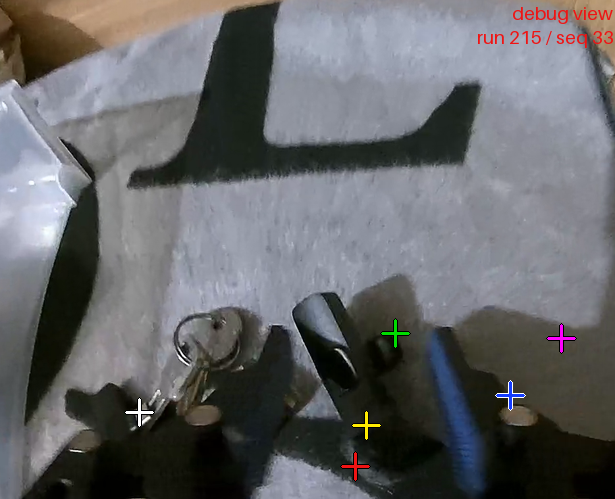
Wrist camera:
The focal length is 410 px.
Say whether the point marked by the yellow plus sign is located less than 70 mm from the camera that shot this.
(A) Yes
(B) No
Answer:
(B)
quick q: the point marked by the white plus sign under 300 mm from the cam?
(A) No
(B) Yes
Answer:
(B)
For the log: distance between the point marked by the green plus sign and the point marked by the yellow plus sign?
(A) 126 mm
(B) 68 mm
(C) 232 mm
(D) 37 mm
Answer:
(D)
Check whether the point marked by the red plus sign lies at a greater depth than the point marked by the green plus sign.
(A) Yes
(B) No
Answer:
(B)
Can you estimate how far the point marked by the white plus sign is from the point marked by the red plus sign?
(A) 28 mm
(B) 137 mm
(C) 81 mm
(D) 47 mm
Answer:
(C)
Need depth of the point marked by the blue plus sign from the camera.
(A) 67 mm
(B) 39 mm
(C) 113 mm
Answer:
(C)
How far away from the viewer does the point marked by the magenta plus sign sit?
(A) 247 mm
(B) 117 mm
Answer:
(B)
